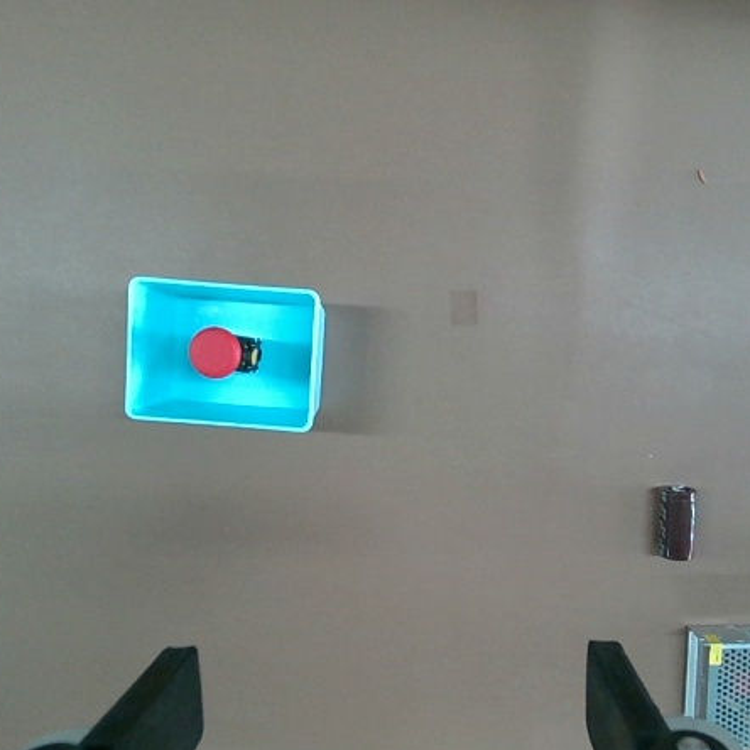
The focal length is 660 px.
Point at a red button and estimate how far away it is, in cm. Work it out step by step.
Pixel: (215, 347)
Endpoints: (215, 326), (215, 377)
Size in the image = 377 - 326 = 51 px
True size ≈ 3.8 cm
Distance = focal length · true size / size in the image = 660 · 3.8 / 51 = 49.2 cm
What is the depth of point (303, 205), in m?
0.56
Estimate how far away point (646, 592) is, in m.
0.59
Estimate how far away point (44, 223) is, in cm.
55.3
